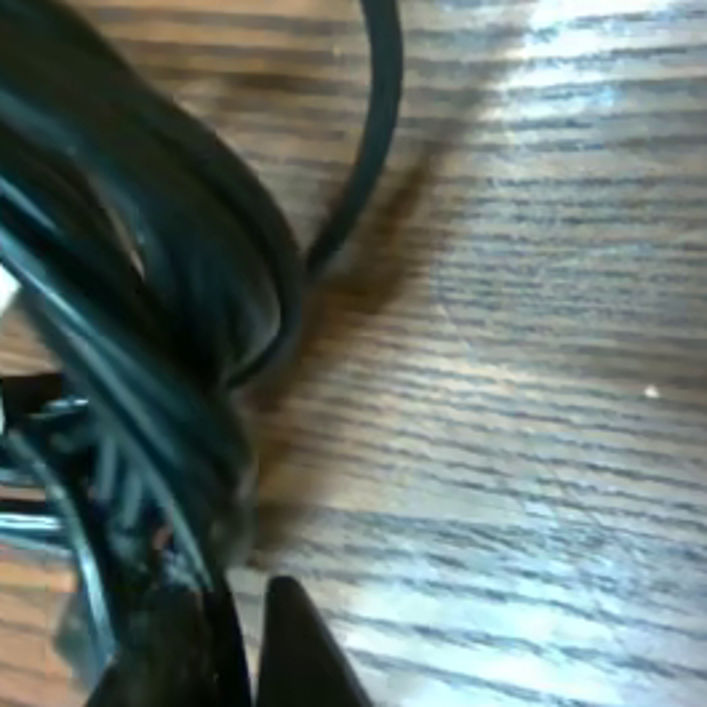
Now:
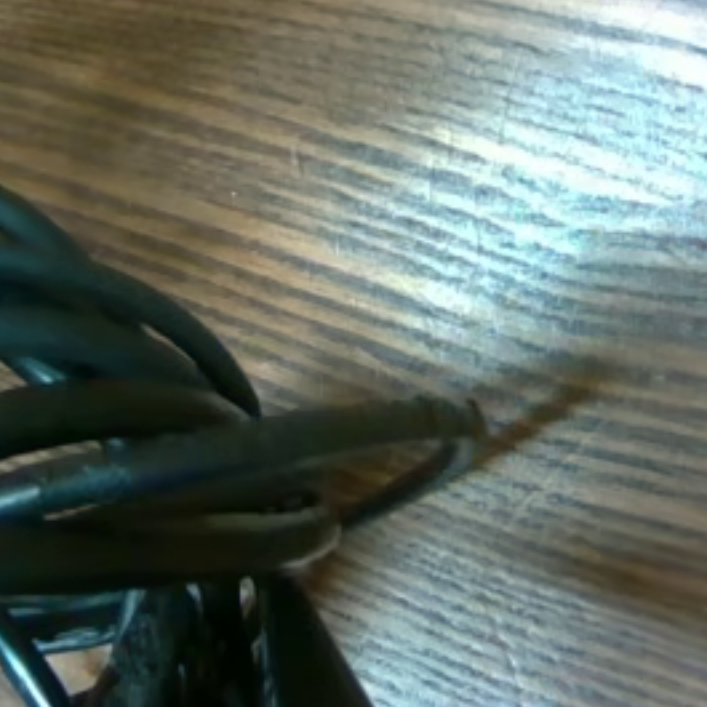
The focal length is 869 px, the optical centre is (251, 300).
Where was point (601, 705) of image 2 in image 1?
[567, 375]
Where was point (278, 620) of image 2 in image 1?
on the gripper
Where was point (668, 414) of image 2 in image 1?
[578, 66]
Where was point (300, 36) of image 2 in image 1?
out of view
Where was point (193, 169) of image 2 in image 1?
out of view
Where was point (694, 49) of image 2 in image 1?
out of view
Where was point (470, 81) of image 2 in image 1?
out of view
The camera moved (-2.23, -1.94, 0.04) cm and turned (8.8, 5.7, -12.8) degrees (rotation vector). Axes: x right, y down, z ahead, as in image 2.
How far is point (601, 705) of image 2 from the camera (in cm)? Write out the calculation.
Same point in image 1: (567, 375)
Lens distortion: small
With the camera's turn undone = (567, 375) rotated by (-8.8, -5.7, 12.8) degrees = (442, 567)
Shift in x = 442 − 601 = -159 px
Pixels from centre = 442 − 251 = 191 px
Depth = (focal length × move right − pixels from centre × move ahead) ÷ shift = (869 × (-2.23) − 191 × 0.04) ÷ (-159) = (-1937.87 − 7.64) ÷ (-159) = -1945.51 ÷ (-159) = 12.2 cm
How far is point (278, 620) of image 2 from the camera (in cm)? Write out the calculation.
Same point in image 1: it moves with the camera, so can't triangulate
Depth by eye ≈ 8.0 cm
